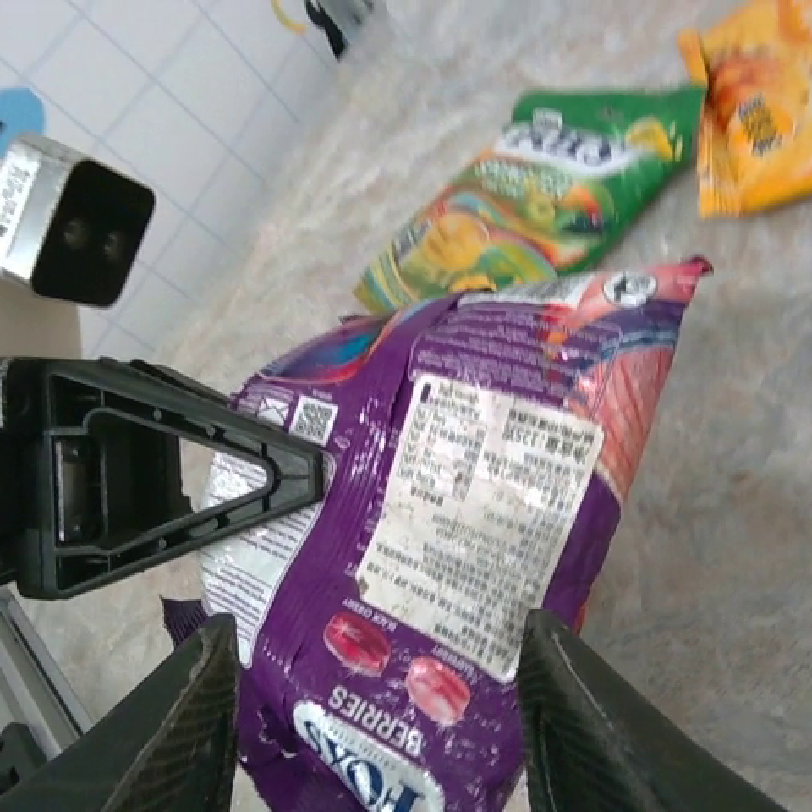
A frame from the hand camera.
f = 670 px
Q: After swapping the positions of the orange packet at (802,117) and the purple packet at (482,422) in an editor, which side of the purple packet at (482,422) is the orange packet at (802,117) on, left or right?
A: left
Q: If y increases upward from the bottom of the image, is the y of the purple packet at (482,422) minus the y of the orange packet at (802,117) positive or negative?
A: negative
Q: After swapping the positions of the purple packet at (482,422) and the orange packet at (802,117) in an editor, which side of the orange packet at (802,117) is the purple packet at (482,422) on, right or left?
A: right
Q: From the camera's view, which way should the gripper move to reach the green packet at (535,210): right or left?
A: right
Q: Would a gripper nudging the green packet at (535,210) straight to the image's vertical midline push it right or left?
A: left
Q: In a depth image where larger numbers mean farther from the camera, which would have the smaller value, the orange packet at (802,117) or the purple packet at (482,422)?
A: the purple packet
